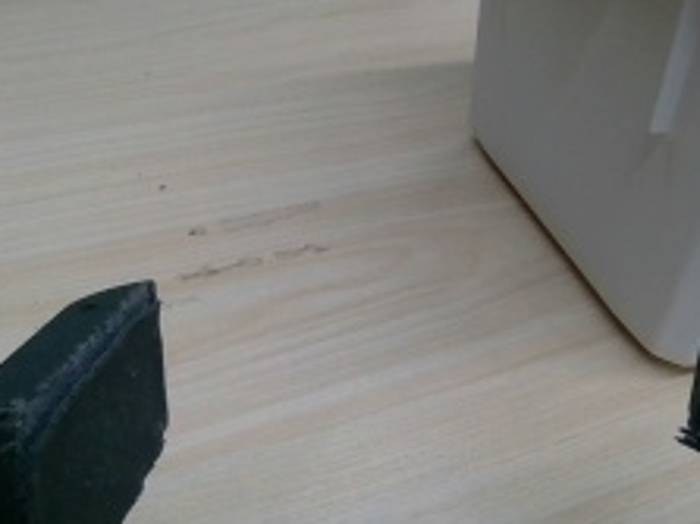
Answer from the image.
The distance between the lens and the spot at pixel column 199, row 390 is 7.8 inches.
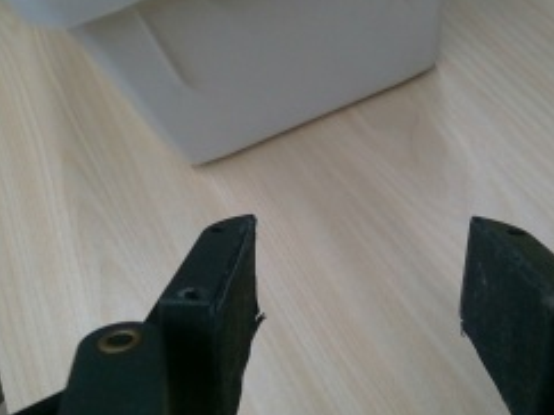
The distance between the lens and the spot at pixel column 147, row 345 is 2.7 inches.
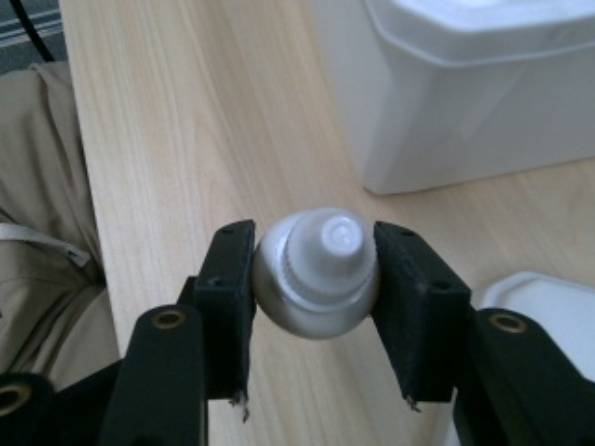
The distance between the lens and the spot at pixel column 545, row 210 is 8.6 inches.
